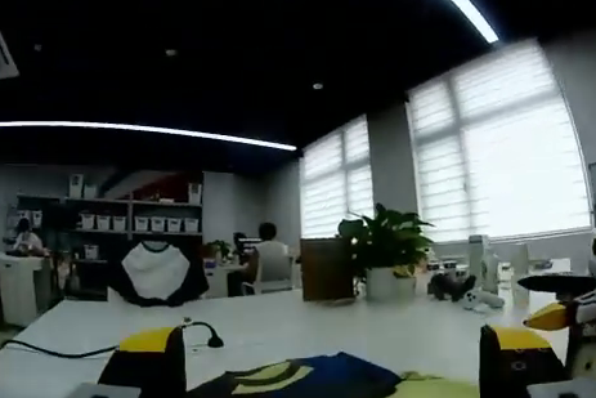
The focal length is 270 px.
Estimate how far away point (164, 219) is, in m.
4.214
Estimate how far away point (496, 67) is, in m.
2.019
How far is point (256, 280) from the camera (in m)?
2.759
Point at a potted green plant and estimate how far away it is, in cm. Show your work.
Pixel: (390, 245)
Endpoints: (353, 265), (425, 236)
Size in pixels = sqrt((425 - 353)**2 + (265 - 236)**2) = 78 px
Real size ~ 28.9 cm
Distance = focal length * real size / size in pixels = 270 * 28.9 / 78 = 100.0 cm
